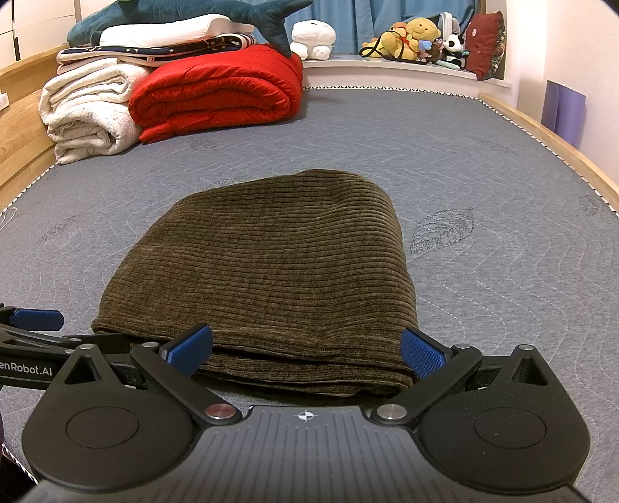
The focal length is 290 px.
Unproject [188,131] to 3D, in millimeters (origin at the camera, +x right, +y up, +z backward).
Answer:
(-413, 438, -838)

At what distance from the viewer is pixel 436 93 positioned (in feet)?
3.61

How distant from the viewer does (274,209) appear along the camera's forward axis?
0.30m

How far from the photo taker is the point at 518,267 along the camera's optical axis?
31.0 cm

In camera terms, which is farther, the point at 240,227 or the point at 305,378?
the point at 240,227

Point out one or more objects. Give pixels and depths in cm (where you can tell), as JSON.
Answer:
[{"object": "rolled red duvet", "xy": [217, 97], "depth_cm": 73.3}, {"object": "wooden bed rail", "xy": [549, 143]}, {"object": "purple mat", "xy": [563, 112]}]

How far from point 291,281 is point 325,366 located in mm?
82

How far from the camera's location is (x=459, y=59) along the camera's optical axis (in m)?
1.05

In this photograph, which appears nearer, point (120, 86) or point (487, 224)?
point (487, 224)

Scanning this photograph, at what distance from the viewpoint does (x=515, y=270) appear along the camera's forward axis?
0.31m

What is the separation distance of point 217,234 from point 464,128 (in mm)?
797

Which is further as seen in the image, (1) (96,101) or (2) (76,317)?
(1) (96,101)

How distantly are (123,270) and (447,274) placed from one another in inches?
14.20

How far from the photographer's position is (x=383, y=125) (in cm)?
73.1

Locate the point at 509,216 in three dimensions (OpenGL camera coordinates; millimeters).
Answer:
(330, 74, -392)

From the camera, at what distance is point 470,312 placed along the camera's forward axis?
0.896ft

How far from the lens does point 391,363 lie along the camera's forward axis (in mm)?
177
